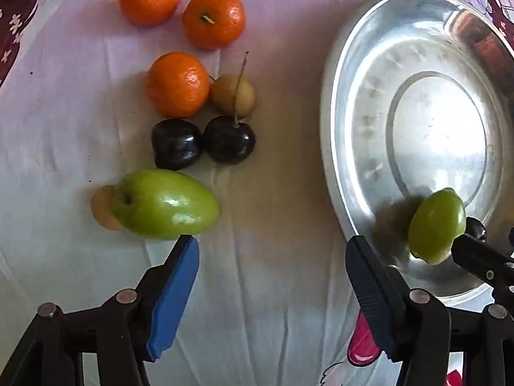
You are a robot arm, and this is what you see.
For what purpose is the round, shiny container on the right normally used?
It is normally used for holding or serving food.
In the real world, how wide is the brown longan at (234,96)? In centimetres, please. Roughly is fine.
2 centimeters
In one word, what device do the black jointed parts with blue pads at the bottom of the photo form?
Gripper
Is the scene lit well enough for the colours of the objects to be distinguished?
Yes, the scene is lit well enough for the colours to be clearly distinguished.
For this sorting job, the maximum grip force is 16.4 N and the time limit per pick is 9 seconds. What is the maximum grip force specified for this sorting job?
The maximum grip force specified is 16.4 N.
